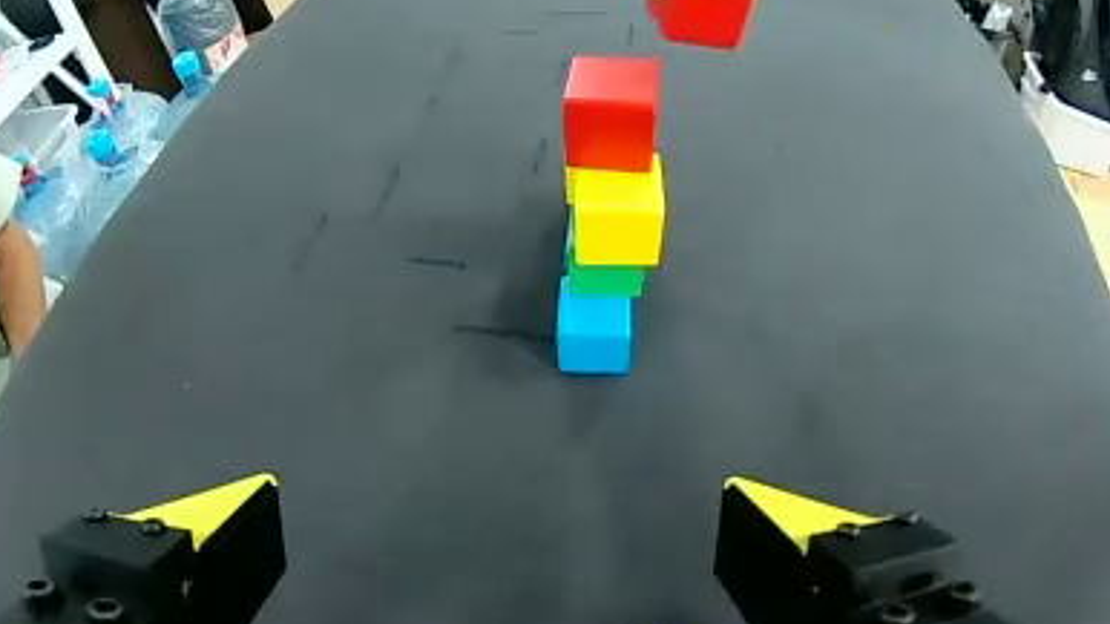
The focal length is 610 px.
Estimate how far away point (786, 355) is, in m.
0.251
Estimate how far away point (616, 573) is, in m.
0.204
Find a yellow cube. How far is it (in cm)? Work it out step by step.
Location: (619, 208)
Edges: (613, 170), (625, 265)
Size in pixels = sqrt((625 - 613)^2 + (265 - 170)^2) = 96 px
True size: about 3.4 cm
Depth = focal length * true size / size in pixels = 610 * 3.4 / 96 = 21.6 cm
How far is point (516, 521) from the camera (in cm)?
22.3
